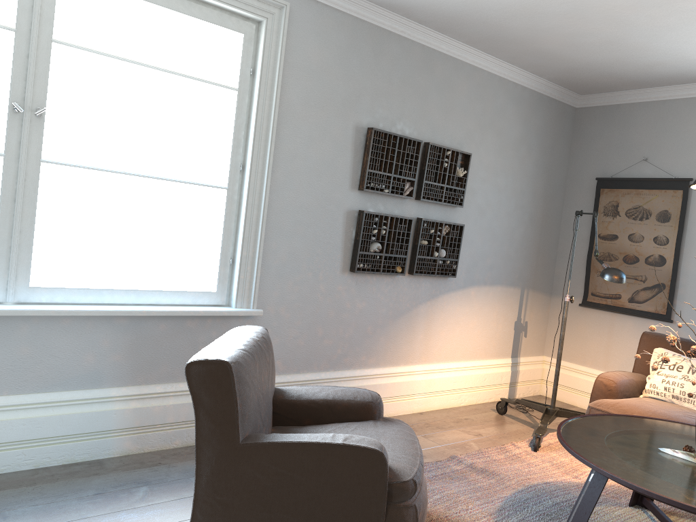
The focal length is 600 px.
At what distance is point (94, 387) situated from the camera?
3.05 meters

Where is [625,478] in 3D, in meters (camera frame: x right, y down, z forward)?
(1.05, 0.84, 2.29)

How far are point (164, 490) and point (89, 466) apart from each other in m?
0.45

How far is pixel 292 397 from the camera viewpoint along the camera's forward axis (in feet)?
9.18

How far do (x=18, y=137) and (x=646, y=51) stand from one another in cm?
386

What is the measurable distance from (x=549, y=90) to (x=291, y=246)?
288 cm

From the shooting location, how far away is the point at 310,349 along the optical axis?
3.88m

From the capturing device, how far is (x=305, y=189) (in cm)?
373

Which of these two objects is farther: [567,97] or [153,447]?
[567,97]

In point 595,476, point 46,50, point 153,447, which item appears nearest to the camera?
point 595,476

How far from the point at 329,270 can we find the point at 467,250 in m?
1.37

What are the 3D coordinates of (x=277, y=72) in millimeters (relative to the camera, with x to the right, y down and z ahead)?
(-405, -1064, 3472)

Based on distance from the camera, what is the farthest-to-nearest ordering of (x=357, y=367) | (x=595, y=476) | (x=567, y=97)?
(x=567, y=97) > (x=357, y=367) > (x=595, y=476)

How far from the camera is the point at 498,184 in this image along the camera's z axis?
4.91 meters

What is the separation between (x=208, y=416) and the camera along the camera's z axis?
214cm

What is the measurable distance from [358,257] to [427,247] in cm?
64

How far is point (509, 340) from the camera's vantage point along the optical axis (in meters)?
5.24

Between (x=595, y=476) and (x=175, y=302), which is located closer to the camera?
(x=595, y=476)

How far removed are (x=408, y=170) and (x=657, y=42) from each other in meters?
1.80

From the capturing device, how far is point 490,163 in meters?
4.82

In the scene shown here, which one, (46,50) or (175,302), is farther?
(175,302)

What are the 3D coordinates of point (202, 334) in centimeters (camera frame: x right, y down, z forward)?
(-82, 43, 339)

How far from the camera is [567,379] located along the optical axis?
5.36 metres
